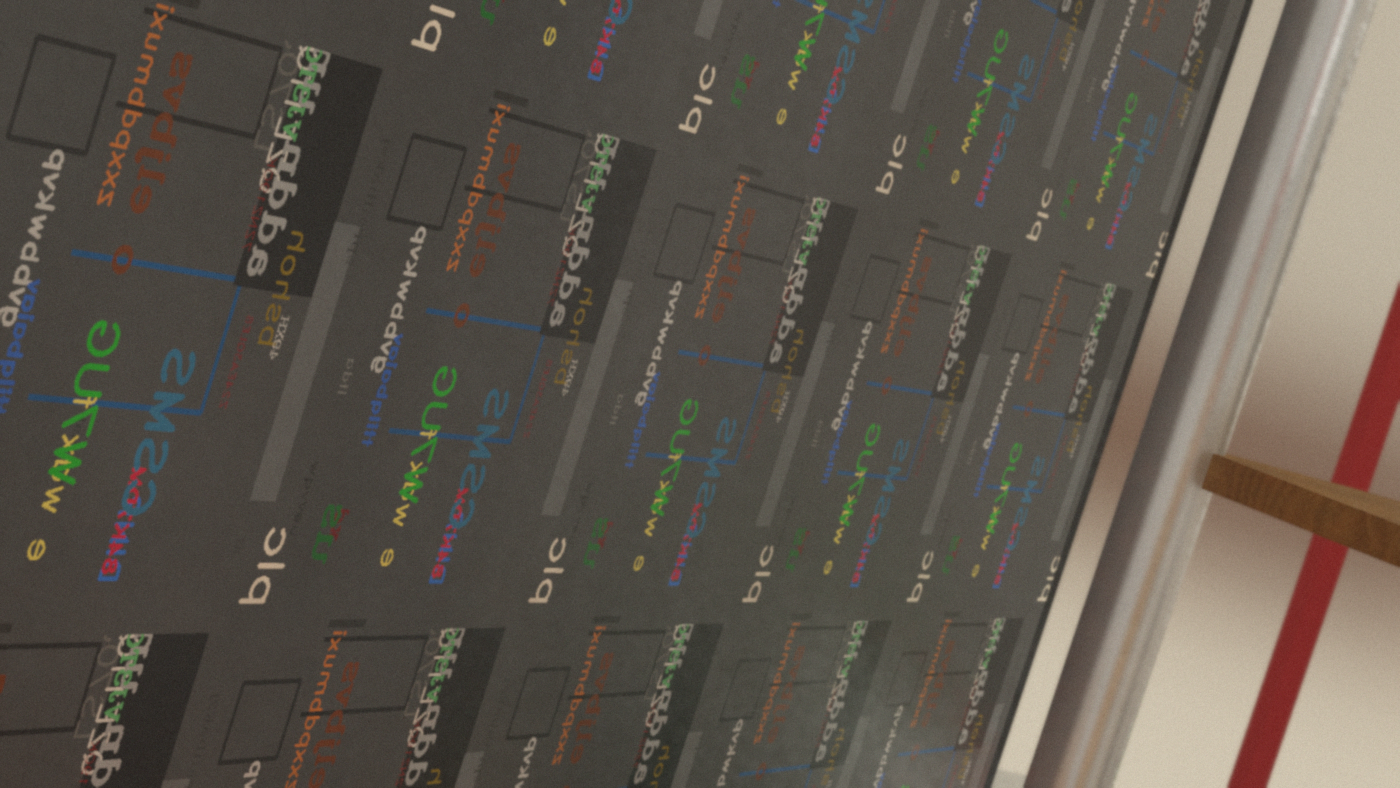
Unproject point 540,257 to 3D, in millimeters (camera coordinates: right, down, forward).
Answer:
(-32, -28, 595)

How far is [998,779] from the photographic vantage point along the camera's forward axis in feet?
19.399

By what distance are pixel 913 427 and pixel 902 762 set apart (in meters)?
0.124

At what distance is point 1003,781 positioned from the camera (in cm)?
590.9

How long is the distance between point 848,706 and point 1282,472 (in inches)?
7.17

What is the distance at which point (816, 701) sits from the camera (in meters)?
0.795

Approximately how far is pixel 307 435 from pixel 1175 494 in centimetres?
21.4

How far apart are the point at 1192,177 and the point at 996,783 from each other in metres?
5.029

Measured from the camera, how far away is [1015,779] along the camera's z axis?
235.09 inches

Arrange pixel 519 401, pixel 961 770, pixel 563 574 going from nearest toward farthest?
pixel 519 401 < pixel 563 574 < pixel 961 770

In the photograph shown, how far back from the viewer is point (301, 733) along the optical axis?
575 millimetres

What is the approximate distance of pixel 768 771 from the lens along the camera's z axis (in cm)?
78.1

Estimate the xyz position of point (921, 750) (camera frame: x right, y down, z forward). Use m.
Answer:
(0.066, 0.106, 0.877)

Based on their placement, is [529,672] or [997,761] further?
[997,761]

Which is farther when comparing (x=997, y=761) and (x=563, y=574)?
(x=997, y=761)

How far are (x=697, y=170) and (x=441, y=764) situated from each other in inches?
5.47

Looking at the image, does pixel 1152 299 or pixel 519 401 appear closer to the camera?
pixel 519 401

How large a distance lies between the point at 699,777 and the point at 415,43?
0.884 feet

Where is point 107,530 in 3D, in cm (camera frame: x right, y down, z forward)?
(-10.0, 2.3, 50.0)

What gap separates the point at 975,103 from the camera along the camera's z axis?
0.759 meters

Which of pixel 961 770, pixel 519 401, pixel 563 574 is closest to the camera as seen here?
pixel 519 401

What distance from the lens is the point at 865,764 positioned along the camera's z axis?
0.841 metres

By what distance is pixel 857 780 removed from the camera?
0.839 metres
